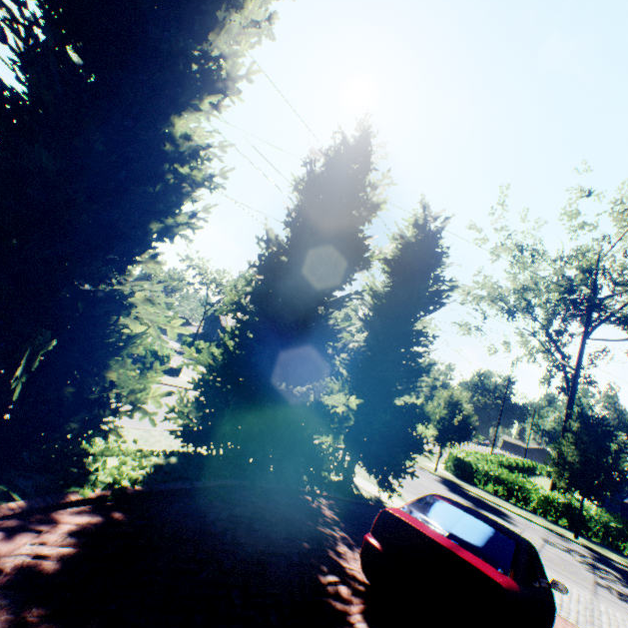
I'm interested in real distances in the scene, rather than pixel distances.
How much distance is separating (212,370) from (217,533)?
4.69m

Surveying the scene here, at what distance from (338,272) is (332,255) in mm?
609

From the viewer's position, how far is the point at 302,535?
543cm

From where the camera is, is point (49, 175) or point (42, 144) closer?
point (49, 175)

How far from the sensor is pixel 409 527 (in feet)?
13.7

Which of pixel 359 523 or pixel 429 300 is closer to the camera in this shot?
pixel 359 523

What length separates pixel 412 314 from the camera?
1261cm

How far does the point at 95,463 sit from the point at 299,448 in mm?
4461

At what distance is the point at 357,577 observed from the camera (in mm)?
4793

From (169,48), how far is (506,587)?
8.24 meters

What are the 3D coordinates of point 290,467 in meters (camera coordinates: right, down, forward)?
(-0.57, 3.75, 7.79)

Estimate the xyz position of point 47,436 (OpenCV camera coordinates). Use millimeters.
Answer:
(-3375, 1557, 4063)

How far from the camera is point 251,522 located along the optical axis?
16.8 ft

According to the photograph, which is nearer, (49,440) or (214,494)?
(49,440)

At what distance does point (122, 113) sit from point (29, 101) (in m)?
0.99

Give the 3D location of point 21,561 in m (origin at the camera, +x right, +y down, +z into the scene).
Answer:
(-2.47, 2.09, 2.71)

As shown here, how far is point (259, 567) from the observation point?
4014 millimetres

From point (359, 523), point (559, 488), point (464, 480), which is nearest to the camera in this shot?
point (359, 523)

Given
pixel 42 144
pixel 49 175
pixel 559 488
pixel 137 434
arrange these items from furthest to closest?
pixel 559 488 → pixel 137 434 → pixel 42 144 → pixel 49 175

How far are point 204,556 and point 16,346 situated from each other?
3.21 m

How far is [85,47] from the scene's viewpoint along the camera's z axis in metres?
4.95

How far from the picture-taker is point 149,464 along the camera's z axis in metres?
5.52

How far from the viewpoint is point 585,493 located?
17.7 metres
